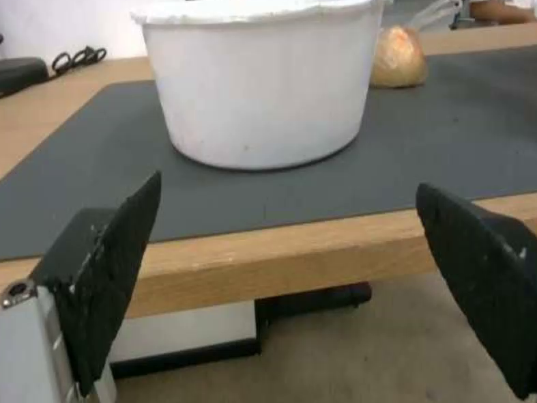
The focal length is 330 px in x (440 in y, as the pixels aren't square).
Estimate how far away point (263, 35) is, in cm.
22.6
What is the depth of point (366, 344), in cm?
112.8
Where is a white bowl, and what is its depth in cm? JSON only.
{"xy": [263, 83], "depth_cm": 24.2}
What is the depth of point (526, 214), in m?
0.227
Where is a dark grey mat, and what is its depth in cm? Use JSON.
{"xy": [480, 130], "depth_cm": 32.9}
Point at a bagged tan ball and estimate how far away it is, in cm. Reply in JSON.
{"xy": [398, 56], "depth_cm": 42.4}
